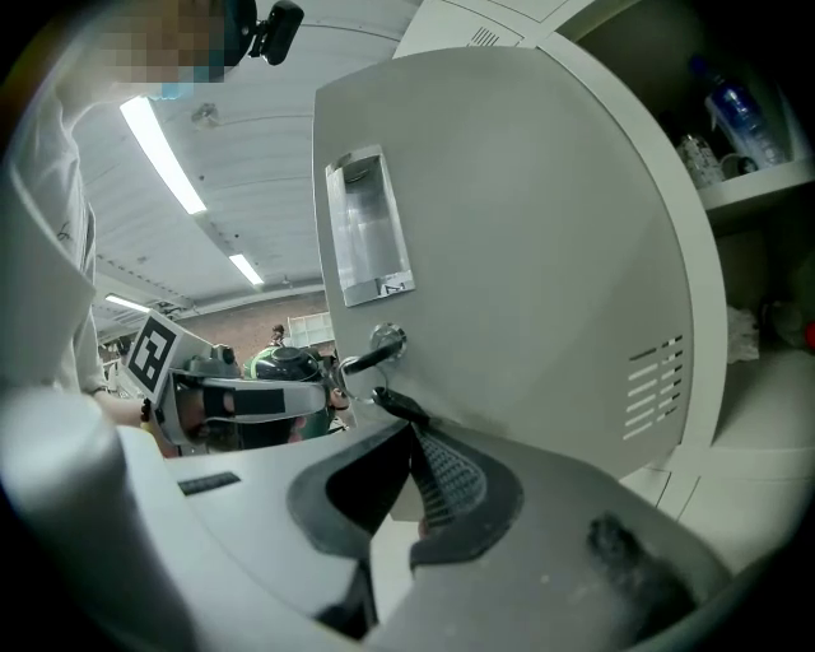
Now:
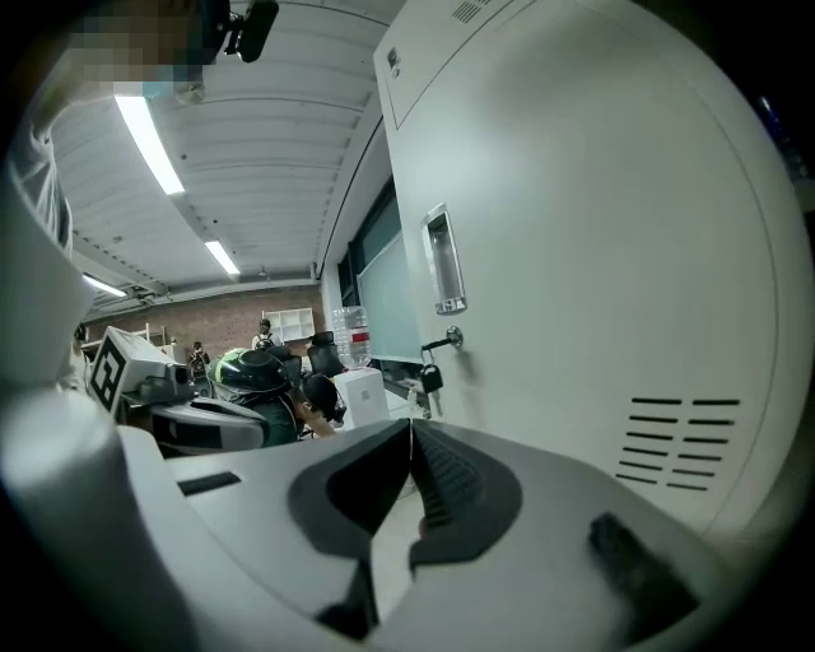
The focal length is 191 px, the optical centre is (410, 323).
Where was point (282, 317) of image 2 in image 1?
[306, 322]
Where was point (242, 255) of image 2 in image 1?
[265, 265]
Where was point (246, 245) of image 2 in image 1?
[268, 255]
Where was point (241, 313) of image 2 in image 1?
[266, 321]
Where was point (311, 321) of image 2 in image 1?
[334, 324]
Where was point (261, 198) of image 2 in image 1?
[281, 210]
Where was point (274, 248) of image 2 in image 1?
[295, 257]
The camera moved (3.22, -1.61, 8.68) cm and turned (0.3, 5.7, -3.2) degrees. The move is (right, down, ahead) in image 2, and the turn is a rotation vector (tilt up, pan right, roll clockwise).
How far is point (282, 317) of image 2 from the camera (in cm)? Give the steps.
Match in image 1: (306, 322)
Lens distortion: too large to triangulate
Depth ≈ 364.6 cm
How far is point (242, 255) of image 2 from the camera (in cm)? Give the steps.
Match in image 1: (265, 265)
Lens distortion: too large to triangulate
Depth ≈ 268.1 cm
